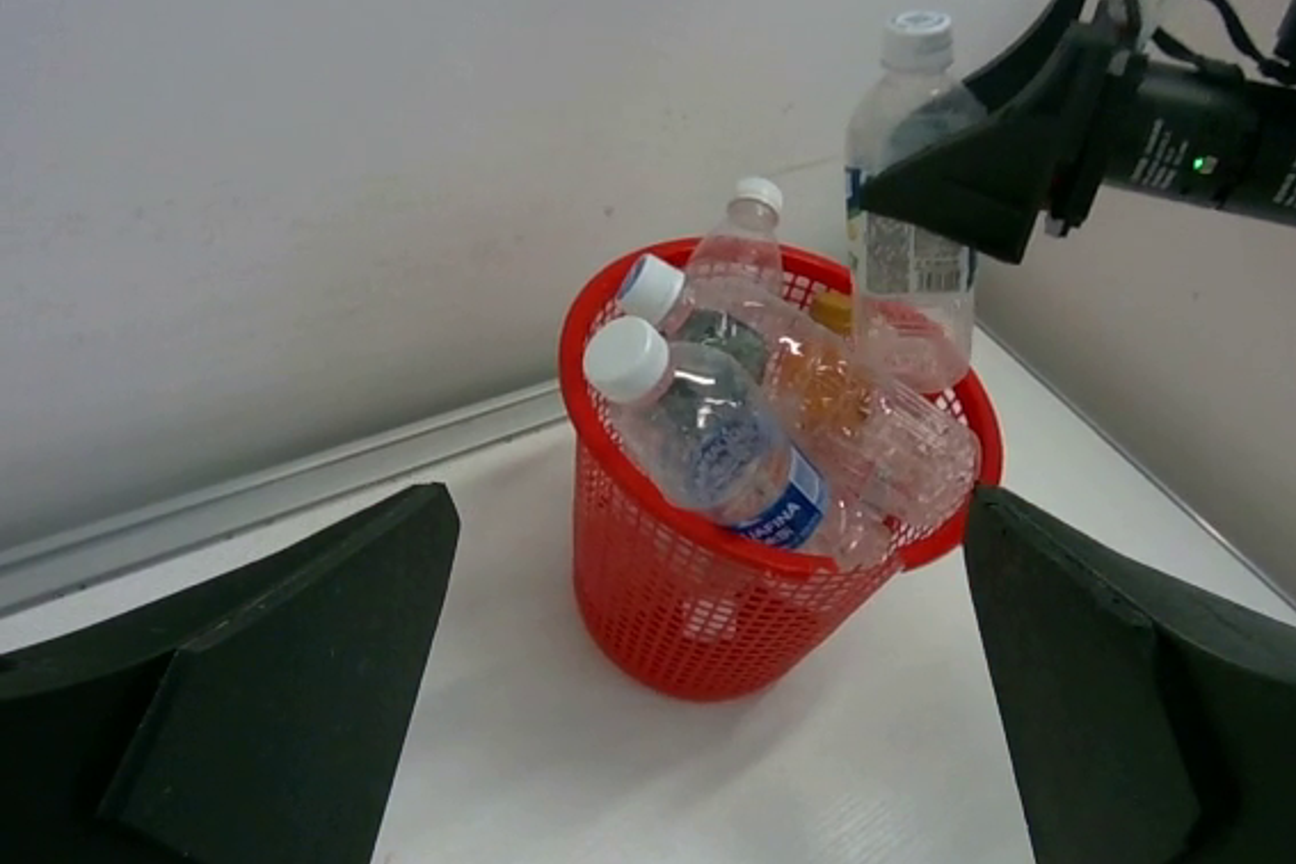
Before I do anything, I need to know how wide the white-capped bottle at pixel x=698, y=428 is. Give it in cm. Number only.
6.0
